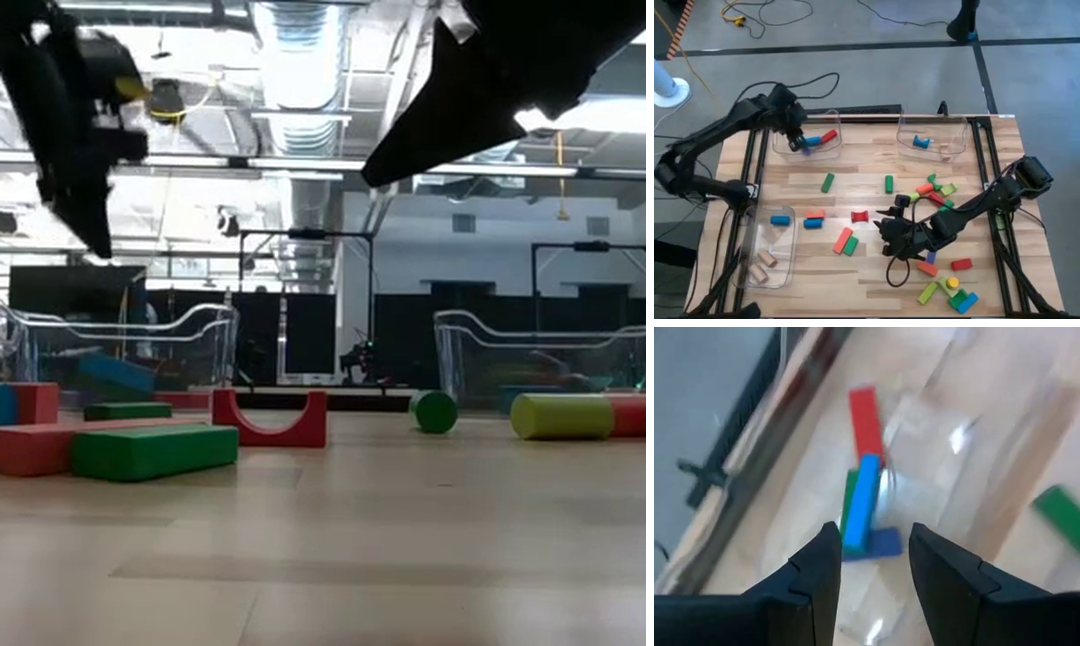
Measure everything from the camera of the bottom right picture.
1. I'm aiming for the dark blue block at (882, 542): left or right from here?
right
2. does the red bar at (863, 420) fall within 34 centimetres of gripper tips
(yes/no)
Yes.
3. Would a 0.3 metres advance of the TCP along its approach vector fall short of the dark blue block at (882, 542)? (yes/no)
No.
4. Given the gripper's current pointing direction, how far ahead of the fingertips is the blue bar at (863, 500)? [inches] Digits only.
4.1
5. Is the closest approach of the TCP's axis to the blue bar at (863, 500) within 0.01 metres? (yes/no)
No.
